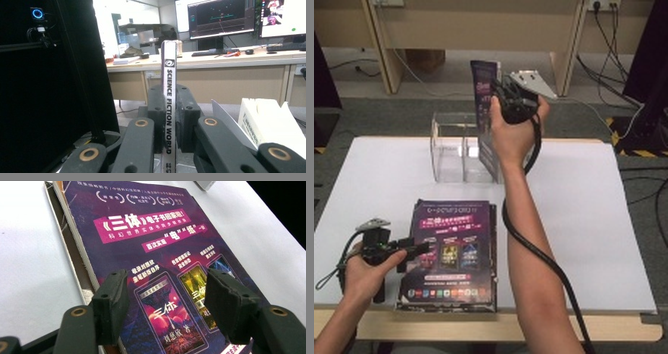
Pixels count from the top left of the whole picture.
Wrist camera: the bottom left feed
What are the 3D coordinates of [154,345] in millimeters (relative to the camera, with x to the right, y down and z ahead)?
(1, 52, 110)

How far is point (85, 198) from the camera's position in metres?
0.143

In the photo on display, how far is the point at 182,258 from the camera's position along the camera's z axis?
16.8 cm

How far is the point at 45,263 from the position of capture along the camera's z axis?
11.5 cm

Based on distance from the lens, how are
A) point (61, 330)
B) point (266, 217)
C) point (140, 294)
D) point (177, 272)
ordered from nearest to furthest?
1. point (61, 330)
2. point (140, 294)
3. point (177, 272)
4. point (266, 217)

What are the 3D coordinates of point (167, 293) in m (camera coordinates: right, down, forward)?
(0.012, 0.022, 0.137)

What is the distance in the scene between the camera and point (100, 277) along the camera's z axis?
4.47 inches

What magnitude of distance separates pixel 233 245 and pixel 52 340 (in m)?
0.262

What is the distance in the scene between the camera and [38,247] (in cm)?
11.8

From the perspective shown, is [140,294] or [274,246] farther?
[274,246]

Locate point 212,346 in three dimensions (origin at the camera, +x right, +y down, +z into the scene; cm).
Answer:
(4.7, 6.3, 13.0)

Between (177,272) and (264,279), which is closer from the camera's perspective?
(177,272)

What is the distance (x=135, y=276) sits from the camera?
130mm

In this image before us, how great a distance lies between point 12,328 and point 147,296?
0.271 feet

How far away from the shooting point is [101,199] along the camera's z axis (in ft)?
0.500

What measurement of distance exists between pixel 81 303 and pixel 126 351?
0.044 metres

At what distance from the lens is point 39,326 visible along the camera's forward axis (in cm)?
9.6

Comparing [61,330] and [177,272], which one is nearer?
[61,330]

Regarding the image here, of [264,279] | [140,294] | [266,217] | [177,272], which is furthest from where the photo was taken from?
[266,217]

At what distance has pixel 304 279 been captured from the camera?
0.327m

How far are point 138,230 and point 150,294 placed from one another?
6.4 cm

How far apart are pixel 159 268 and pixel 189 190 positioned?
0.649 feet
